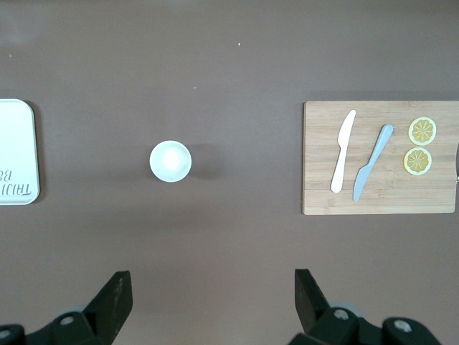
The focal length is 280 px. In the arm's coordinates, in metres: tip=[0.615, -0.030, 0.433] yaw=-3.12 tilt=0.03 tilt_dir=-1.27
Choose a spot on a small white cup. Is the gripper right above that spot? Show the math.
Small white cup: at (169, 157)
Spot straight below the gripper: (226, 184)
Offset right in the picture: about -0.102 m
Offset up in the picture: about 0.060 m
Picture right, in the arm's axes = (cos(yaw), sin(yaw)) = (cos(-3.12), sin(-3.12)) = (-1.000, -0.022)
Picture up, in the arm's axes = (-sin(yaw), cos(yaw)) = (0.022, -1.000)
Move = offset right * picture right + offset up * picture up = -0.102 * (-1.000, -0.022) + 0.060 * (0.022, -1.000) = (0.103, -0.058) m
New position = tip + move = (0.615, -0.030) + (0.103, -0.058) = (0.718, -0.088) m
Distance to move = sqrt(0.103^2 + (-0.058)^2) = 0.118 m
Lined up (within 0.02 m)? 0.118 >= 0.02, so no
